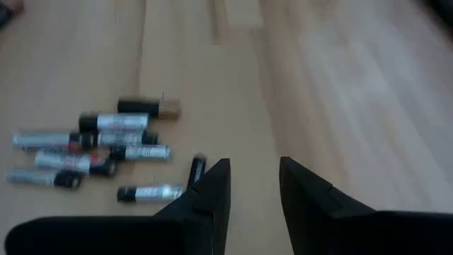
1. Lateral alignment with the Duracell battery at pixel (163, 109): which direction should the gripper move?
Left
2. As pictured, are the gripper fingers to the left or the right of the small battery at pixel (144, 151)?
Right
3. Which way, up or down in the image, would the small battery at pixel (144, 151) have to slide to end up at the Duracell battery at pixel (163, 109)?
Up
